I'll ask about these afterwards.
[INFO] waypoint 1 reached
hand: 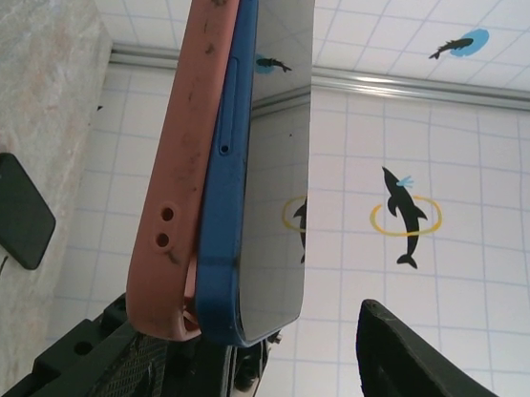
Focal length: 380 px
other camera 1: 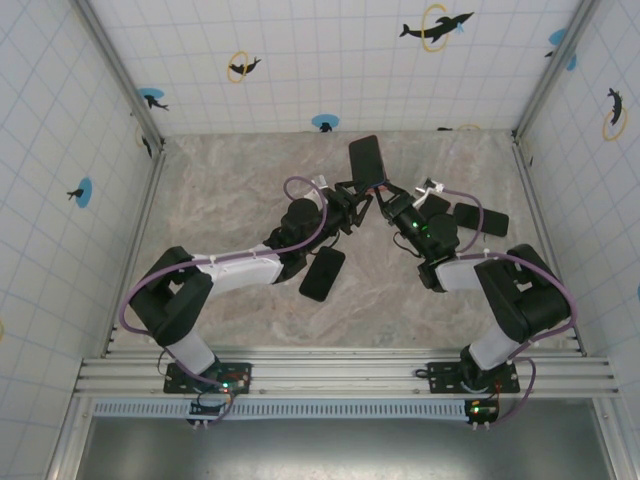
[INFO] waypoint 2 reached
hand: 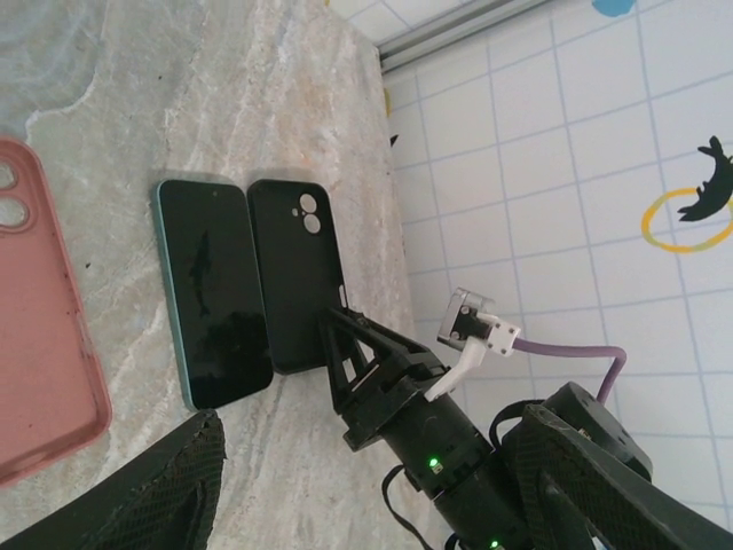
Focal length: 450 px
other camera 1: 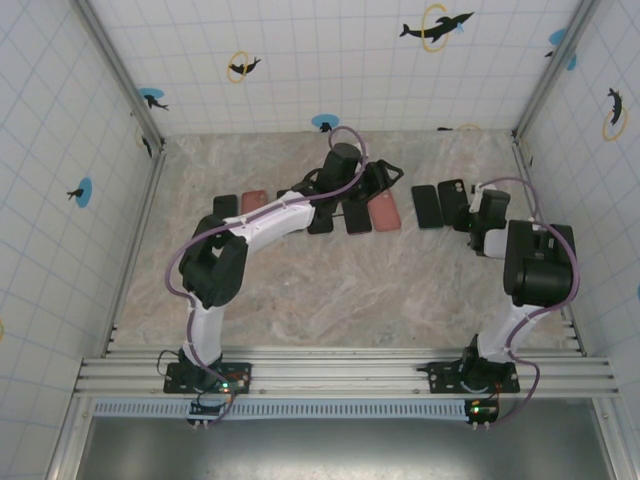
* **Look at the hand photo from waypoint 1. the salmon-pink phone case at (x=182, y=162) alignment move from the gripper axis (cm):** left by 1.5, up by 4.7
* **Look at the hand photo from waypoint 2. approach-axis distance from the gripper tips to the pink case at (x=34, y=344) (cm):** 10.1
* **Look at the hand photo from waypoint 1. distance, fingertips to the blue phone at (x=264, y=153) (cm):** 4.5
